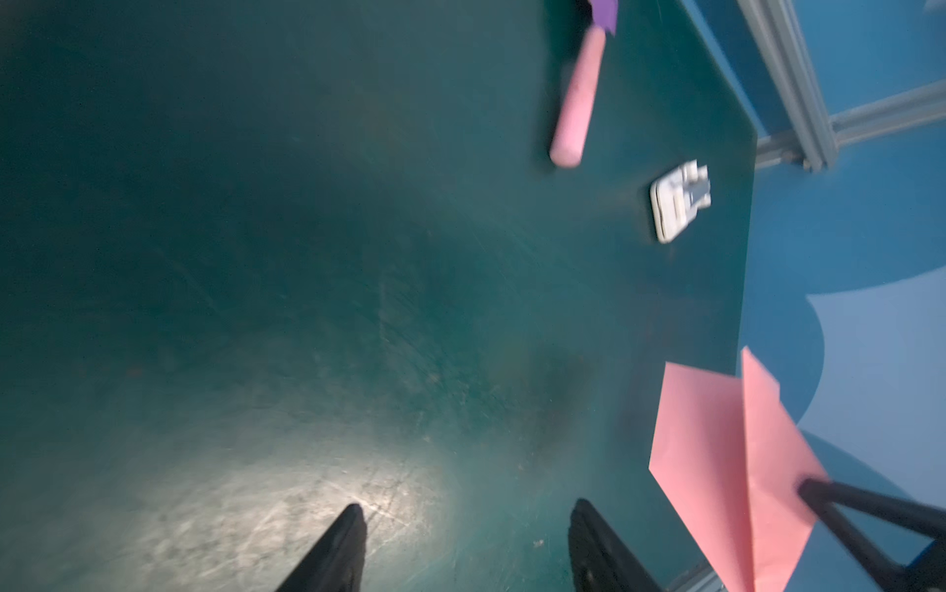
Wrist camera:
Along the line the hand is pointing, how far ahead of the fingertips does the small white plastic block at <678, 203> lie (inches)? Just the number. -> 12.8
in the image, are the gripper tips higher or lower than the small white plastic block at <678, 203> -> lower
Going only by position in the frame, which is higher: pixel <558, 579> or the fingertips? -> the fingertips
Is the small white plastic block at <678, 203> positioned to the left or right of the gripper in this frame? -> right
